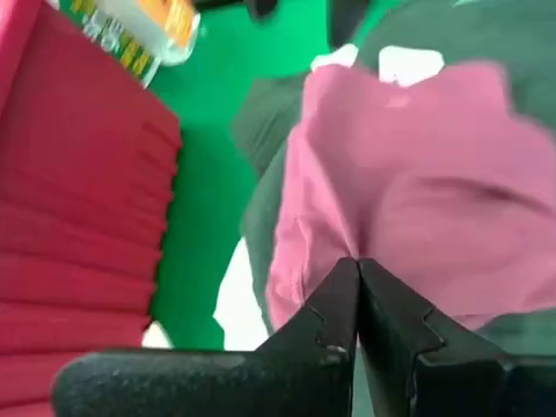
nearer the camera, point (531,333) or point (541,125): Point (531,333).
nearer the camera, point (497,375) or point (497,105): Point (497,375).
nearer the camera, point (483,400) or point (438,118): Point (483,400).
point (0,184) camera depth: 25.5 cm.
